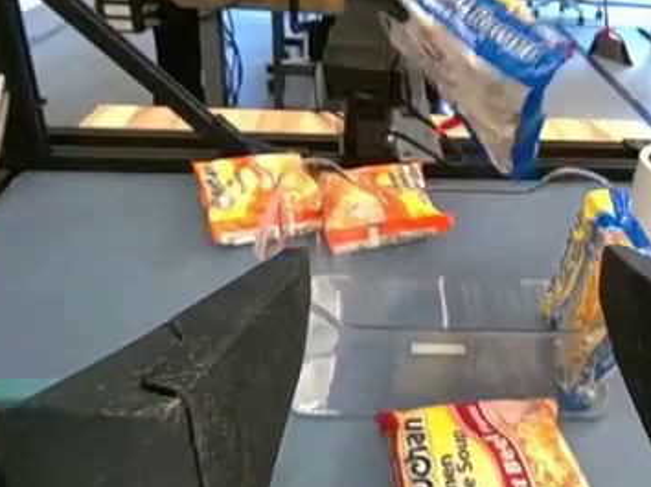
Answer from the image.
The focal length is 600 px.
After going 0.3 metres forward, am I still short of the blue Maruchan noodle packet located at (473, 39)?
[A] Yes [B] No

B

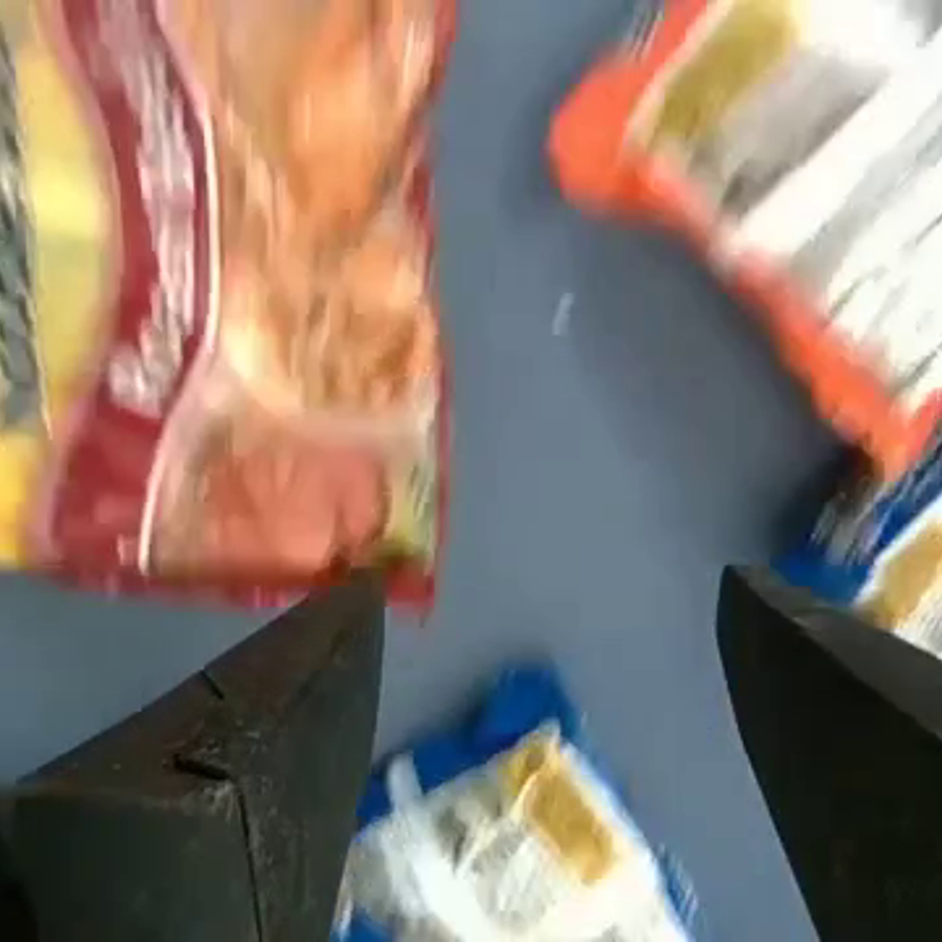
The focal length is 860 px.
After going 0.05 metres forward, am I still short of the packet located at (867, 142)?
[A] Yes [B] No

A

